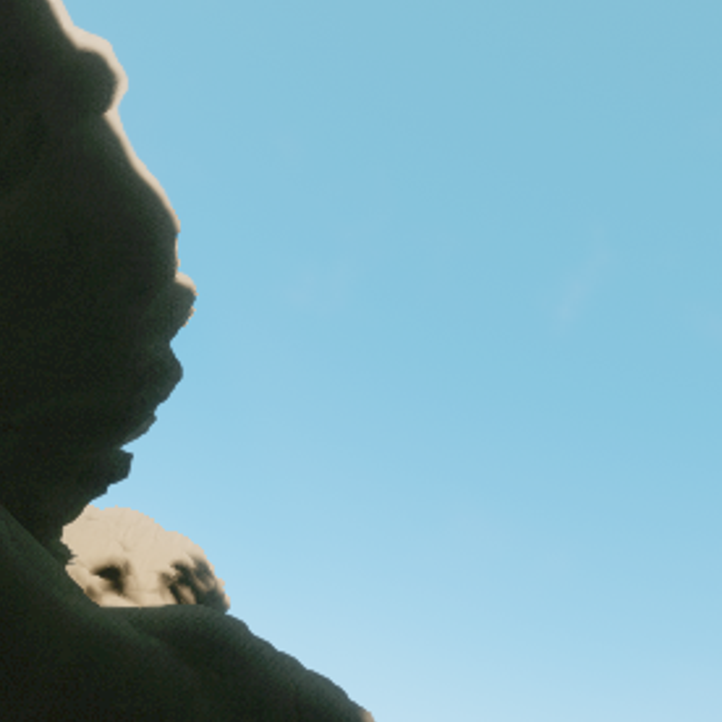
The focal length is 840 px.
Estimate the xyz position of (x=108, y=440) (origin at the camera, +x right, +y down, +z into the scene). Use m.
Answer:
(-10.81, 3.52, 35.94)

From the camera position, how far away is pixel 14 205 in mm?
32954

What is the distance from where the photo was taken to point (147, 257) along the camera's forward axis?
3776 cm

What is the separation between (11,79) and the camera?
3018 centimetres

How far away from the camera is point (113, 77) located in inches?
1337

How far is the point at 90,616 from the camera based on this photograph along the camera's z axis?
25966mm

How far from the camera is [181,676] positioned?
2492cm

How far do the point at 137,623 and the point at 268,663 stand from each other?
5316 millimetres

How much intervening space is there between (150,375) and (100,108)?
39.6ft

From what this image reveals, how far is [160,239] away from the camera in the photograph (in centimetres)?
3869

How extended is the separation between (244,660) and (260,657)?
999 millimetres

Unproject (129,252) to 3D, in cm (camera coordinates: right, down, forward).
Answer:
(-1001, -458, 3678)

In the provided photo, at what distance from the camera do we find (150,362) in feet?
130

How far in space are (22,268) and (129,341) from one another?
5.87 meters

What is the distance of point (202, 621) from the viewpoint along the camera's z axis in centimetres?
2995

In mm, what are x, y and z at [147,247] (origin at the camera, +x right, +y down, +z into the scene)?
(-9496, -4954, 37887)
